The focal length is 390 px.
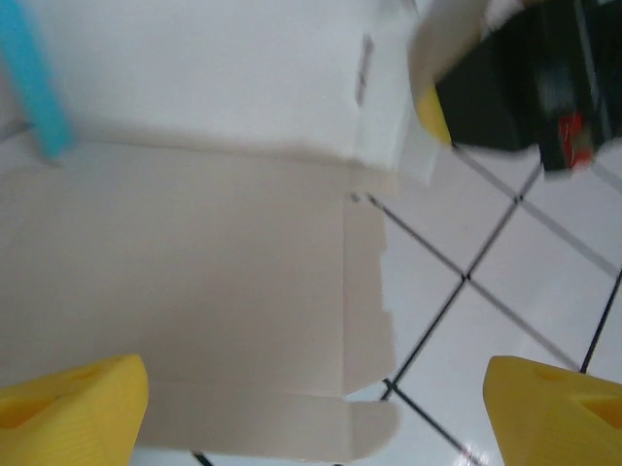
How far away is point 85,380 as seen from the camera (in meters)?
0.08

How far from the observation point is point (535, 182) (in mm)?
342

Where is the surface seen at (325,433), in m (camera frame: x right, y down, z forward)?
(0.009, 0.112, 0.215)

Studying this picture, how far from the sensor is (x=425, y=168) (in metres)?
0.26

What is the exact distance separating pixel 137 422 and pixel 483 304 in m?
0.25

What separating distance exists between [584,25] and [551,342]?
22.1cm

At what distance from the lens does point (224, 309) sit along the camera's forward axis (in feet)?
0.77

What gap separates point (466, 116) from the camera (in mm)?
192

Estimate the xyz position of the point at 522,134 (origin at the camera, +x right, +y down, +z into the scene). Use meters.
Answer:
(0.099, -0.047, 0.177)

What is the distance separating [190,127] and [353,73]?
0.11m

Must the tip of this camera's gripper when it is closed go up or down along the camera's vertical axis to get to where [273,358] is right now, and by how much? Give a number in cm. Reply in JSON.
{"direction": "down", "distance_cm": 3.9}

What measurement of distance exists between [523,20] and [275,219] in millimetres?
177

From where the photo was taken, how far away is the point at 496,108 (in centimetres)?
17.7

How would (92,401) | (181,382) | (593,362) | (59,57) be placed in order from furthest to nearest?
(593,362) > (59,57) > (181,382) > (92,401)

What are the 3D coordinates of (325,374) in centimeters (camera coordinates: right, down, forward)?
(1.0, 8.4, 23.1)

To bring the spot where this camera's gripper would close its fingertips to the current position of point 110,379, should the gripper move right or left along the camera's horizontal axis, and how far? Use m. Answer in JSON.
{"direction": "left", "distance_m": 0.042}

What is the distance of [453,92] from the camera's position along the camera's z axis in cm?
19.0

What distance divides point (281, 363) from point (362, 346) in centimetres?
5.2

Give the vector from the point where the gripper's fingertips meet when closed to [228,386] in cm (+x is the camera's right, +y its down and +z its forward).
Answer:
(-4.7, 5.2, 12.3)

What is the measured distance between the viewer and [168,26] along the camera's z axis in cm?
21.6

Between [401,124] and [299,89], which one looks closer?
[299,89]

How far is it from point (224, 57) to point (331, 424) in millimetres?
219

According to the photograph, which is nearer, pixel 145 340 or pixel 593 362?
pixel 145 340

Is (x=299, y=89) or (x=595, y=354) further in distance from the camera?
(x=595, y=354)

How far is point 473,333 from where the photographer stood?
0.26m

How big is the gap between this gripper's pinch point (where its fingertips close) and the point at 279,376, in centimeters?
14.1

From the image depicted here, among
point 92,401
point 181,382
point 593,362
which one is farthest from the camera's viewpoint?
point 593,362
